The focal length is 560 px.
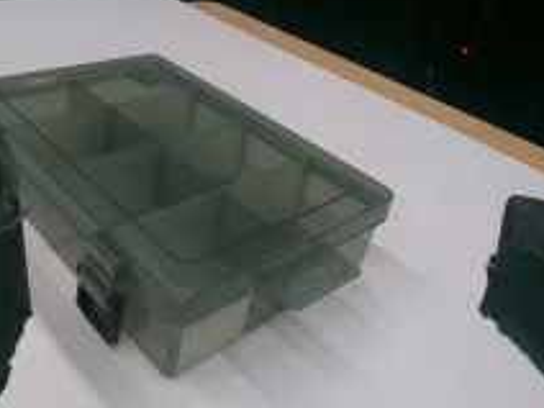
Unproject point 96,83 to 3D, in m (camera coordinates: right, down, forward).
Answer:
(-0.105, -0.072, 0.322)

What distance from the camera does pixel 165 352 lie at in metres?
0.208

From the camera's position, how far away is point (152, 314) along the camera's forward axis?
204 mm

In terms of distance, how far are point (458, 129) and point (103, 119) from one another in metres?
0.342

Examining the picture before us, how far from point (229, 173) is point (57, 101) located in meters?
0.109

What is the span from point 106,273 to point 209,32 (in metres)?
0.434

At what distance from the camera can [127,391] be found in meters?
0.206

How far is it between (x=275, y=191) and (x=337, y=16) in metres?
1.509

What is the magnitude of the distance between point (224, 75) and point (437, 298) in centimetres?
28.4

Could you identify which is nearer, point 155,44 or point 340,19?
point 155,44

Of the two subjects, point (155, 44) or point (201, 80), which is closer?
point (201, 80)

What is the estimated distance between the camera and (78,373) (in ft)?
0.680

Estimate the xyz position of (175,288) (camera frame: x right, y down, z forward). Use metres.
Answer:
(-0.033, 0.029, 0.190)

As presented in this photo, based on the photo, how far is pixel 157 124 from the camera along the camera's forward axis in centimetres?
33.5

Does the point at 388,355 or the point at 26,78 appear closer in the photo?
the point at 388,355

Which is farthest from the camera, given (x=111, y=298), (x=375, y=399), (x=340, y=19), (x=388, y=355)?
(x=340, y=19)

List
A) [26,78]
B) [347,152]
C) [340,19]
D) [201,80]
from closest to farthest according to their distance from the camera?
[26,78], [201,80], [347,152], [340,19]

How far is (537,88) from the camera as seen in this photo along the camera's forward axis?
158.3 centimetres

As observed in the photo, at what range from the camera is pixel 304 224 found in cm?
24.3

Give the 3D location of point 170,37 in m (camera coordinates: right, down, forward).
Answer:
(-0.104, -0.170, 0.553)

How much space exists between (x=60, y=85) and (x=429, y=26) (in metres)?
1.553

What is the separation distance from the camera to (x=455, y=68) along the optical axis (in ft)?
6.328

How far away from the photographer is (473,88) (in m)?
1.907
